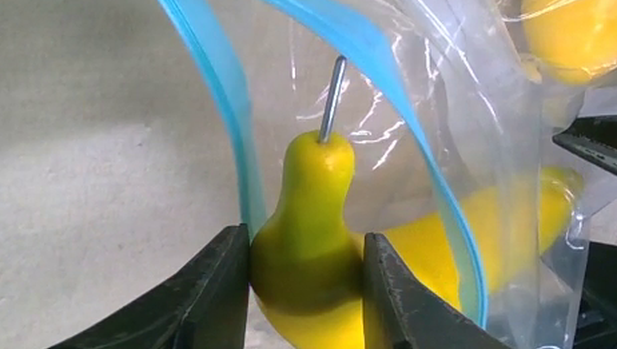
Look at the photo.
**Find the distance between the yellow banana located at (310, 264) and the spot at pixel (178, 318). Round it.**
roughly 4 centimetres

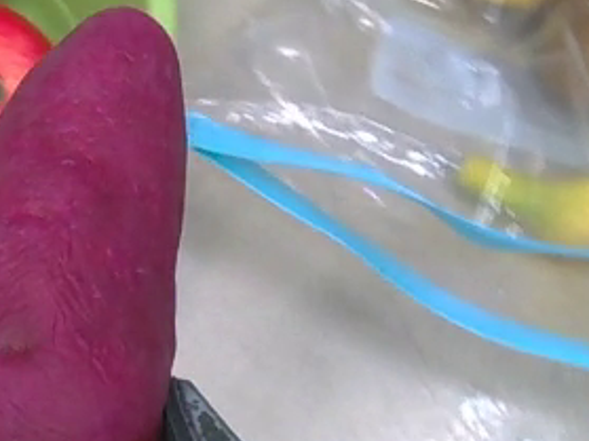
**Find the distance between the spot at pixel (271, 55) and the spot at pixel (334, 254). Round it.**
roughly 8 centimetres

